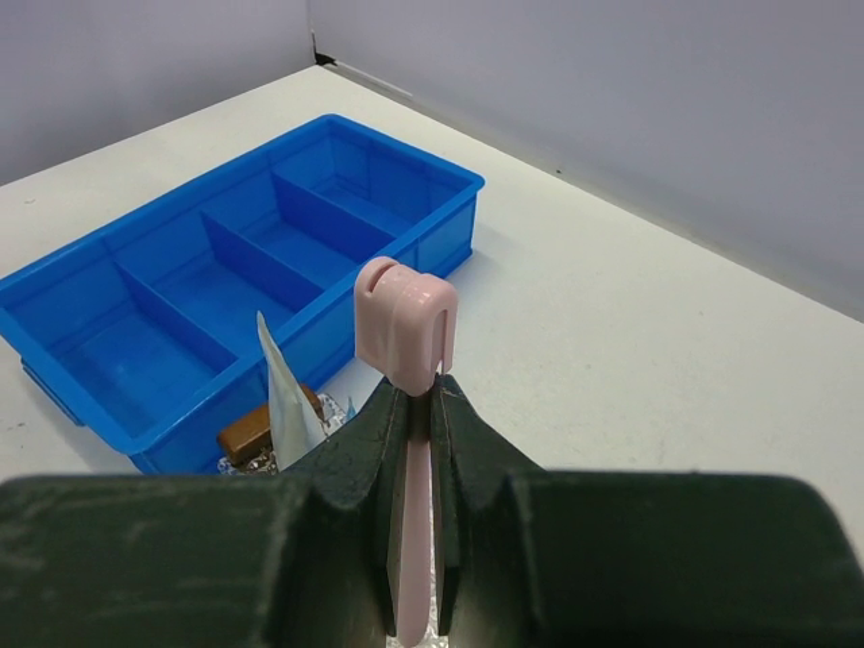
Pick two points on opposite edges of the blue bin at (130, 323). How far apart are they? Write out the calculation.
Physical size ~ 35.5 cm
Edges: (56, 403), (480, 178)
Size in pixels = sqrt((480 - 56)**2 + (403 - 178)**2) = 480 px
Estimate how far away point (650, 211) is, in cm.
61.0
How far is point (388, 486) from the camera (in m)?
0.079
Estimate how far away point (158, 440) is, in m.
0.293
